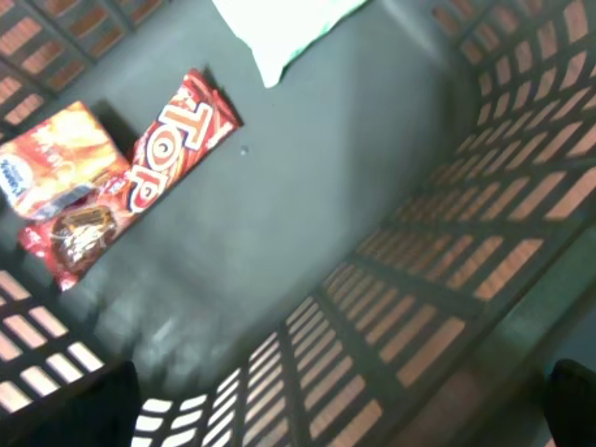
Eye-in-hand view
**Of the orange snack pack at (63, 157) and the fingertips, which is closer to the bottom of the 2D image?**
the fingertips

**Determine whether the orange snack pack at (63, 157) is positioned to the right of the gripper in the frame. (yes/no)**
no

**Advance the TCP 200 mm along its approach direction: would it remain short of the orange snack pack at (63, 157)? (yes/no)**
no

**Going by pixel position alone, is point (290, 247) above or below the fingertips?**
above

